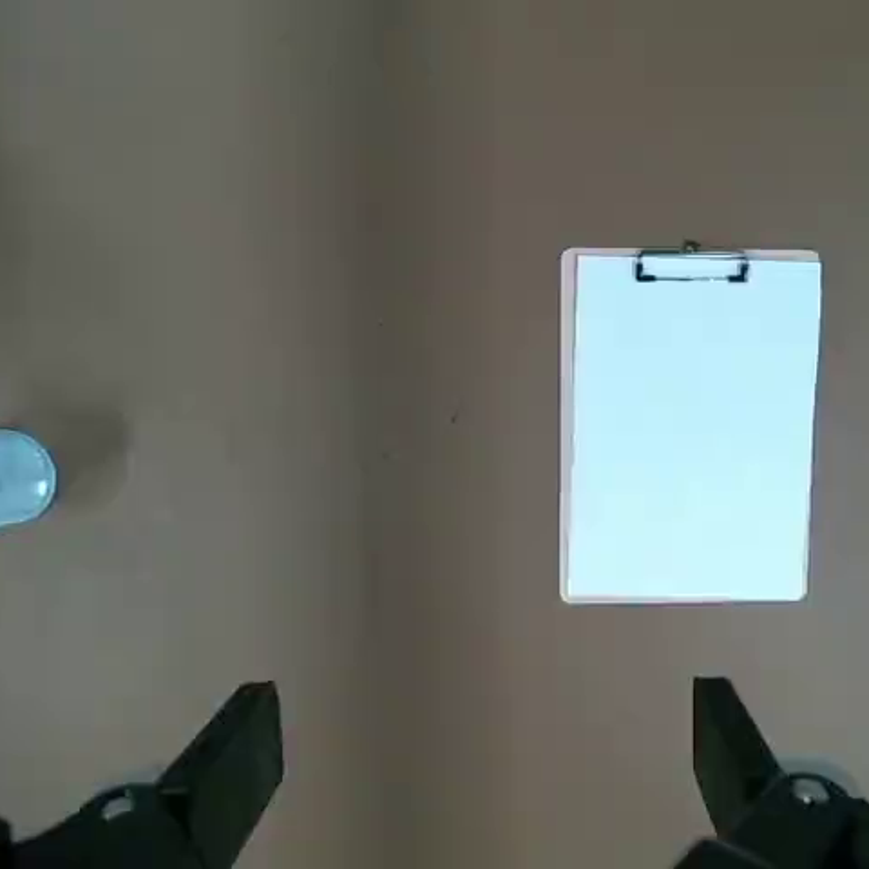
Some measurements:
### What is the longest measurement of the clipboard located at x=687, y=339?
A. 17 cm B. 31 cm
B

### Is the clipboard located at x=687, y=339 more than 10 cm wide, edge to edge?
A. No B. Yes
B

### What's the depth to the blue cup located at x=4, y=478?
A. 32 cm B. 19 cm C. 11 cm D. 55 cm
D

